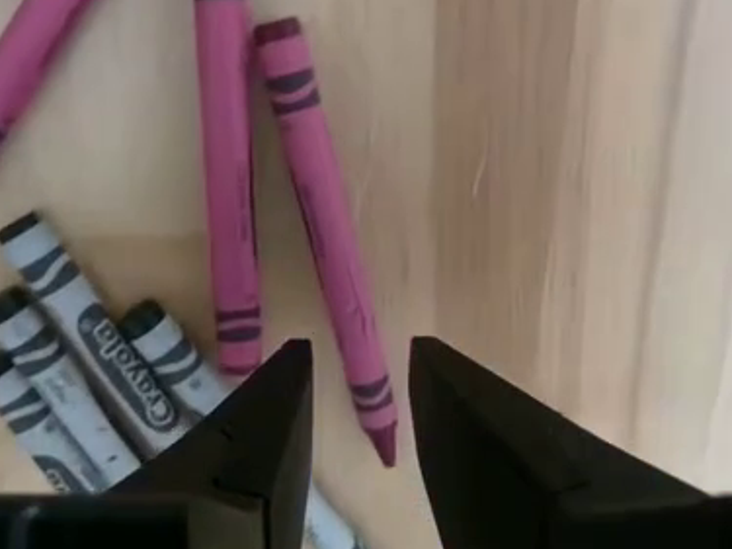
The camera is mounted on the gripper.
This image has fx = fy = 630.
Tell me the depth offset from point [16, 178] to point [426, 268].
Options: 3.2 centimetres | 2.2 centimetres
2.2 centimetres
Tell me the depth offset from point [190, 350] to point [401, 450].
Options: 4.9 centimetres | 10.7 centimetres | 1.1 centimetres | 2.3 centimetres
2.3 centimetres
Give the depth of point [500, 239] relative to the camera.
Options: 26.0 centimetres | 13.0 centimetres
13.0 centimetres
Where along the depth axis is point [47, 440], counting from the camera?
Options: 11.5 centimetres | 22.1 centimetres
11.5 centimetres
